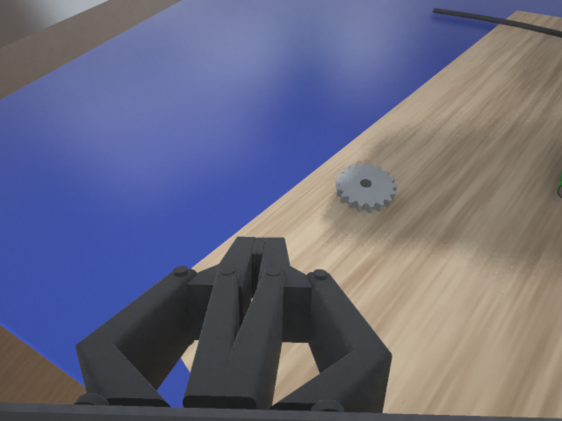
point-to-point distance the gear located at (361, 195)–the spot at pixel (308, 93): 16.8 centimeters
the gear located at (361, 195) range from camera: 19.4 centimeters
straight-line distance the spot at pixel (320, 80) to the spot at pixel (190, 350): 31.1 centimeters
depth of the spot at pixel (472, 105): 25.9 centimeters
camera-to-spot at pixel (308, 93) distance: 30.1 centimeters
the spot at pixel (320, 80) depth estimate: 31.6 centimeters
